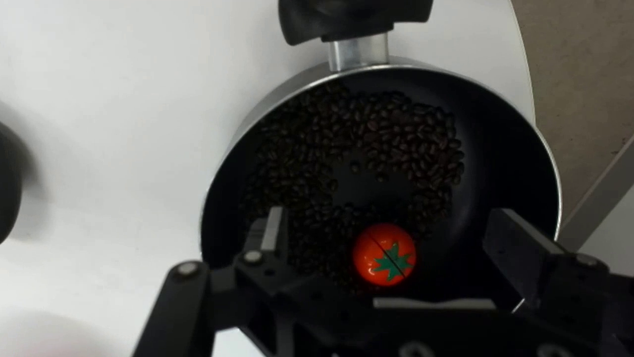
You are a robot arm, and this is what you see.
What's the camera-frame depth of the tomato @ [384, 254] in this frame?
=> about 33.3 centimeters
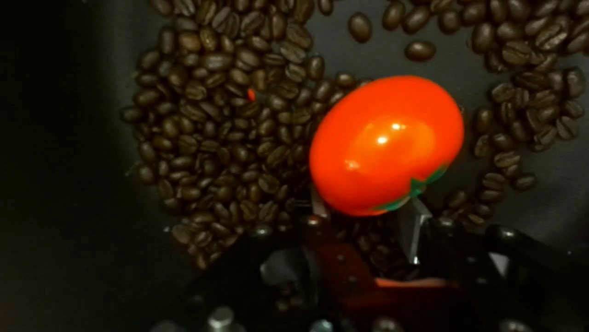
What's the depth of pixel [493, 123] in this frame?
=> about 15.4 centimeters
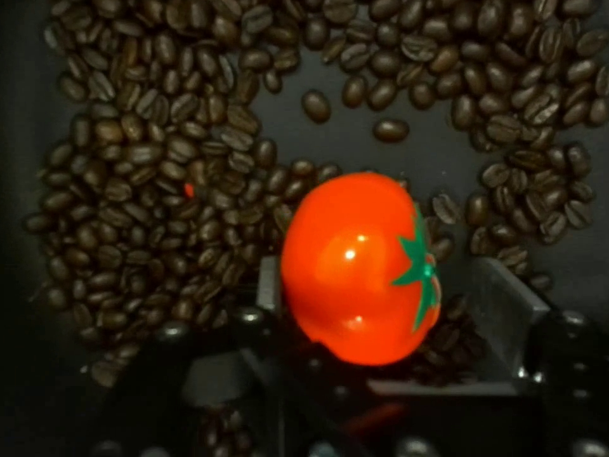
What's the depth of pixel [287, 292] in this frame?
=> about 14.6 centimeters
